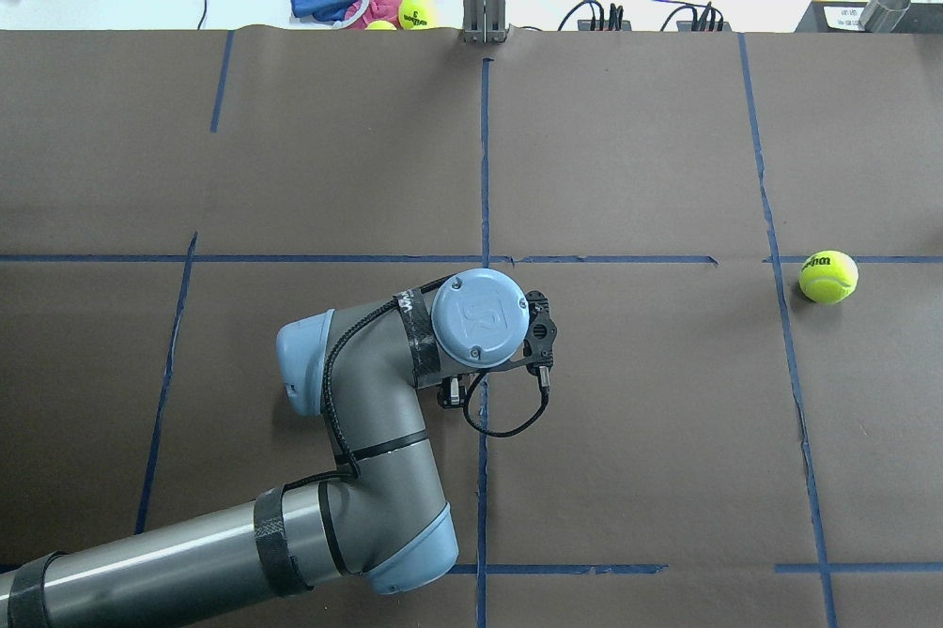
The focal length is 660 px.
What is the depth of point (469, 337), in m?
0.496
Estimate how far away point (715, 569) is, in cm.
75.7
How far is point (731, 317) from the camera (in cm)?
86.8
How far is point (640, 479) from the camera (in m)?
0.790
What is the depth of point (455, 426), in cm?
81.7
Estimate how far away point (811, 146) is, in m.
0.969
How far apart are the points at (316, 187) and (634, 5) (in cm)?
69.6
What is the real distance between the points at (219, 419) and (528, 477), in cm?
39.0
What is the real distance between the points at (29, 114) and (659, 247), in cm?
94.6
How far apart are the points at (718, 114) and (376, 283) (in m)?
0.570
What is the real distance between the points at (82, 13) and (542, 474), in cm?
116.4
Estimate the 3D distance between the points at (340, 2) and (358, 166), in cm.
42.3
